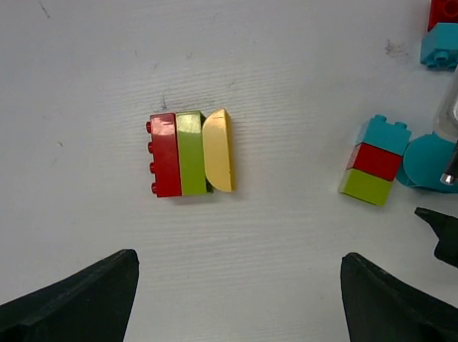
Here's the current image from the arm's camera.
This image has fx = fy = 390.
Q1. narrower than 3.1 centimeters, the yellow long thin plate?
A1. Yes.

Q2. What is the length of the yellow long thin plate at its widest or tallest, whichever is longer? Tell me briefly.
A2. around 5.9 centimeters

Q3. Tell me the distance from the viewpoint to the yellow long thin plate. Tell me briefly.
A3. I'd say 29.1 centimeters.

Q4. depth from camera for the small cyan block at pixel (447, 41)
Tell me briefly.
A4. I'd say 27.7 centimeters.

